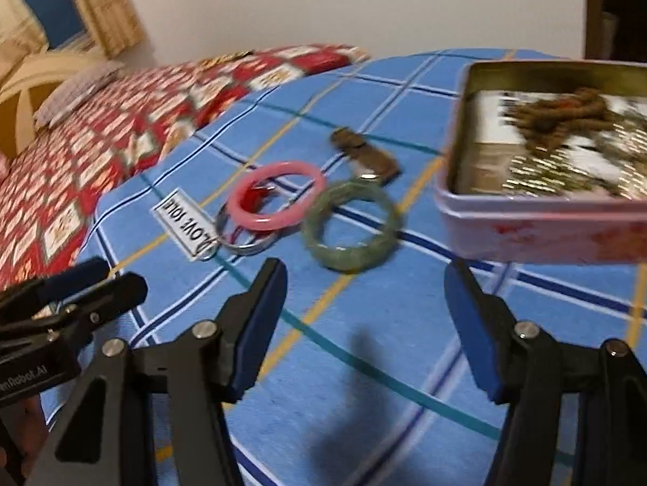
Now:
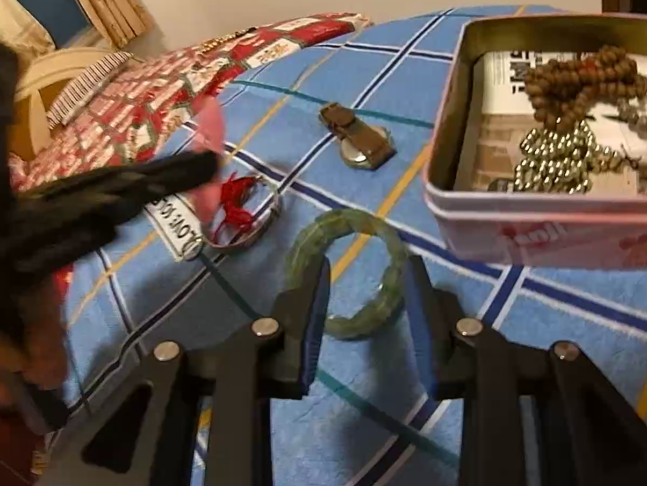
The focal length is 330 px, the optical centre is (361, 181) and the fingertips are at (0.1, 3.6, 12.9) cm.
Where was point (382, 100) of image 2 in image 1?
[388, 127]
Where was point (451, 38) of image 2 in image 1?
[449, 76]
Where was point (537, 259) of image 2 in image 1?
[526, 254]
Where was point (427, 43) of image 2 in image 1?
[427, 79]
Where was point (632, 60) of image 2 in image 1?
[606, 100]
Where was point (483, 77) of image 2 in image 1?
[477, 112]
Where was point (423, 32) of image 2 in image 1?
[423, 69]
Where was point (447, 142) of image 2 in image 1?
[452, 162]
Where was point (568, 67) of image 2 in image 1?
[550, 105]
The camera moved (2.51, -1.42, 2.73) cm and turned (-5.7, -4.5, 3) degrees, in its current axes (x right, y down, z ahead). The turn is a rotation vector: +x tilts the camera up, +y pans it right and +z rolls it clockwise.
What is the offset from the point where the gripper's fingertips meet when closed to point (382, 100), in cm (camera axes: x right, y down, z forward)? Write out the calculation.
Same point in image 1: (388, 127)
Lens distortion: small
Without the rotation = (388, 127) rotated by (5.7, 4.5, -3) degrees = (411, 90)
Disparity in x = 411 - 382 = 29 px
Pixels from centre = 411 - 361 = 50 px
Depth = (focal length × move right - pixels from centre × move ahead) / disparity = (330 × 2.51 - 50 × 2.73) / 29 = (828.3 - 136.5) / 29 = 691.8 / 29 = 23.9 cm
Right of the camera ≈ 1.6 cm
Down from the camera ≈ -6.0 cm
Offset = (right, down, depth) - fingertips = (1.6, -6.0, 23.9) - (0.1, 3.6, 12.9) = (1.5, -9.6, 11.0) cm
Between the fingers? no
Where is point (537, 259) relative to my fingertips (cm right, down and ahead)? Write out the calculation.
Same point in image 1: (526, 254)
Lens distortion: large, but it mostly cancels out here
Without the rotation = (526, 254) rotated by (5.7, 4.5, -3) degrees = (560, 213)
Disparity in y = 213 - 259 = -46 px
Pixels from centre = 213 - 181 = 32 px
Depth = (focal length × move down - pixels from centre × move ahead) / disparity = (330 × (-1.42) - 32 × 2.73) / (-46) = (-468.6 - 87.36) / (-46) = -555.96 / (-46) = 12.1 cm
Right of the camera ≈ 7.4 cm
Down from the camera ≈ 3.2 cm
Offset = (right, down, depth) - fingertips = (7.4, 3.2, 12.1) - (0.1, 3.6, 12.9) = (7.3, -0.4, -0.8) cm
Between the fingers? no
